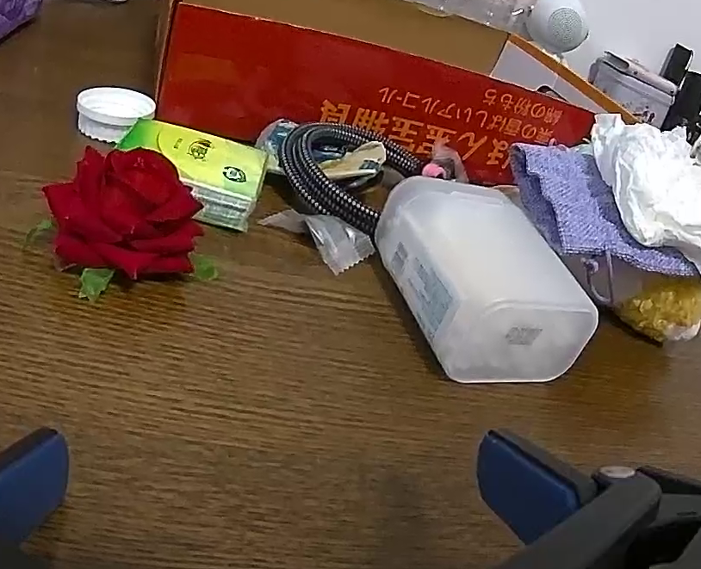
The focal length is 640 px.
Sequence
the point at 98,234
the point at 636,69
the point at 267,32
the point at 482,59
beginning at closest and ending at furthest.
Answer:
the point at 98,234 → the point at 267,32 → the point at 482,59 → the point at 636,69

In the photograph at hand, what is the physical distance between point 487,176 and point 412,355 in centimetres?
19.4

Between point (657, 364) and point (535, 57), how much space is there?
0.348 meters

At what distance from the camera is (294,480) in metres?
0.178

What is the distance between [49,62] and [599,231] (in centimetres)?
34.3

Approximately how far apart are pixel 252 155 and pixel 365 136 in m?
0.083

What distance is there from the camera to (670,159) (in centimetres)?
27.8

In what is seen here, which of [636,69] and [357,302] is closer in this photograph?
[357,302]

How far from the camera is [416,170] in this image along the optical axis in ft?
1.114

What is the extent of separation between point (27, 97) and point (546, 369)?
0.991ft

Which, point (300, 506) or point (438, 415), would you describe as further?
point (438, 415)

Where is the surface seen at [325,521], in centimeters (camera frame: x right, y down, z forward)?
(-0.6, 6.5, 17.0)

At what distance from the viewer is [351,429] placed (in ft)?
0.659

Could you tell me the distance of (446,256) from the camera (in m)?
0.236

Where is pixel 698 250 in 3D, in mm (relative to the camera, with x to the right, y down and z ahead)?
(162, -15, 267)

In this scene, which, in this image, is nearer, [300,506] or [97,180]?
[300,506]

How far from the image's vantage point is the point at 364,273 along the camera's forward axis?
276 mm

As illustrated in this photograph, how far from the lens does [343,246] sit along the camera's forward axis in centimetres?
27.2

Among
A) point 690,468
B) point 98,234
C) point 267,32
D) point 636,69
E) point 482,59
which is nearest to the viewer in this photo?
point 98,234

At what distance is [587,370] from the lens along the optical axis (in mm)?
274

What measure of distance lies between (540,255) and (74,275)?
0.180 m

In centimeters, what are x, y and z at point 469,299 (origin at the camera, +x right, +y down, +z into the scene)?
(4.2, 0.5, 22.1)

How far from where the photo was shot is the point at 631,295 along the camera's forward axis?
299mm
